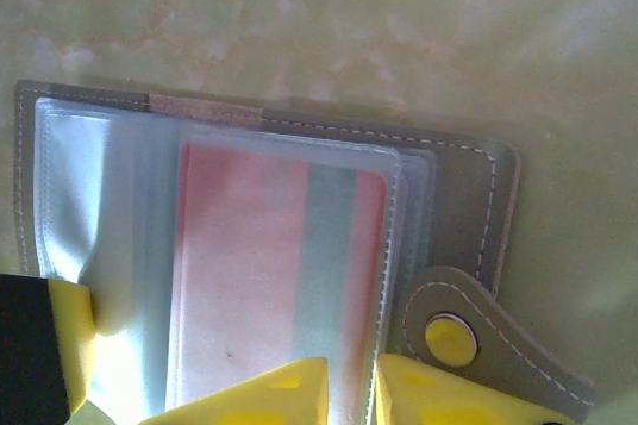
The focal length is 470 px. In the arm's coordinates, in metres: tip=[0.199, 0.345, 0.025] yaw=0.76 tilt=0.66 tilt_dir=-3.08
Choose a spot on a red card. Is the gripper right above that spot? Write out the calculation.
Red card: at (245, 268)
Spot straight below the gripper: (375, 362)
Gap right in the image ≈ -0.033 m
Gap up in the image ≈ 0.019 m
Image right, in the arm's axes = (cos(yaw), sin(yaw)) = (cos(0.76), sin(0.76)) = (0.725, 0.689)
Image up, in the arm's axes = (-sin(yaw), cos(yaw)) = (-0.689, 0.725)
Move = gap right · image right + gap up · image up = -0.033 · (0.725, 0.689) + 0.019 · (-0.689, 0.725) = (-0.037, -0.009) m
Goal = tip + move = (0.199, 0.345) + (-0.037, -0.009) = (0.162, 0.336) m
Length of the move = √((-0.037)² + (-0.009)²) = 0.038 m
Lined up (within 0.02 m)? 0.038 ≥ 0.02, so no
